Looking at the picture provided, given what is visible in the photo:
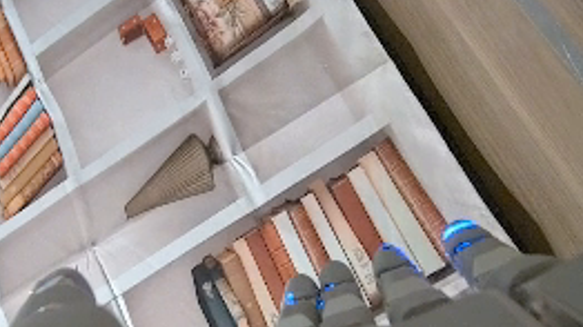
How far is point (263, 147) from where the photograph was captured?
55.2 cm

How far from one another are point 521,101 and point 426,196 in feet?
0.453

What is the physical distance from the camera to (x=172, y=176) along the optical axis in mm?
569

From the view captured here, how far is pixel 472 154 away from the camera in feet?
1.691

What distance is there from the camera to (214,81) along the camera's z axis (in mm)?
604

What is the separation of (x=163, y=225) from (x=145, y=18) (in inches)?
10.17

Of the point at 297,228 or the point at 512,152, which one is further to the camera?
the point at 297,228

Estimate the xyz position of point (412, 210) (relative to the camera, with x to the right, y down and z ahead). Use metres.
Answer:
(0.114, 0.044, 0.502)

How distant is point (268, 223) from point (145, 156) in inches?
7.06

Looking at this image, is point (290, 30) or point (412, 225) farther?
point (290, 30)

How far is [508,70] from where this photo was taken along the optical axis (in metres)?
0.382

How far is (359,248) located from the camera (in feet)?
1.650

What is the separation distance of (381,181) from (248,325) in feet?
0.634

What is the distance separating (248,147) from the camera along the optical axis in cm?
55.9

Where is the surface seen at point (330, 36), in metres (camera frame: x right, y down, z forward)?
(0.038, -0.127, 0.574)

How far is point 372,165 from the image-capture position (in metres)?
0.525

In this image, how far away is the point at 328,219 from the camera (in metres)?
0.520

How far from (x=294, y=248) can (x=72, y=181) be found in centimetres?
30.3

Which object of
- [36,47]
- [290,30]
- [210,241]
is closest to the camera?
[210,241]

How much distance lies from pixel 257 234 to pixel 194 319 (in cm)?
10.9

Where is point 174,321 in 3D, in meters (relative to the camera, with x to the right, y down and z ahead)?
(-0.130, 0.161, 0.521)

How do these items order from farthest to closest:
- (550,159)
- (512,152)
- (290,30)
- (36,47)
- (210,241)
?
(36,47), (290,30), (210,241), (512,152), (550,159)

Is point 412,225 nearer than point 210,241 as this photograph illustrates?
Yes
